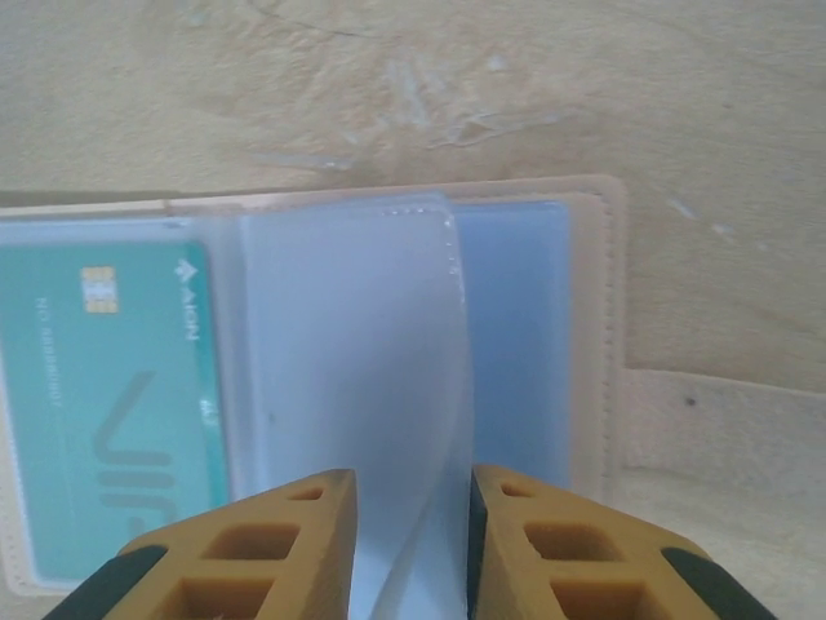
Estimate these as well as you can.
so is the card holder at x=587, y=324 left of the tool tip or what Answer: nope
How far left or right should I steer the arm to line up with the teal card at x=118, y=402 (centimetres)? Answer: The lateral move that lines the hand up with the teal card at x=118, y=402 is 7.4 centimetres left.
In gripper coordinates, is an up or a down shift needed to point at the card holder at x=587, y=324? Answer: In the gripper frame, the vertical direction toward the card holder at x=587, y=324 is up.
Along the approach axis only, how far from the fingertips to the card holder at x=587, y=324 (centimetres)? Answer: Along the tool axis, the card holder at x=587, y=324 sits beyond the tool tip by 2.6 centimetres.
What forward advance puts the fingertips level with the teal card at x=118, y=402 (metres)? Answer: The approach depth from the fingertips to the teal card at x=118, y=402 is about 0.033 metres.
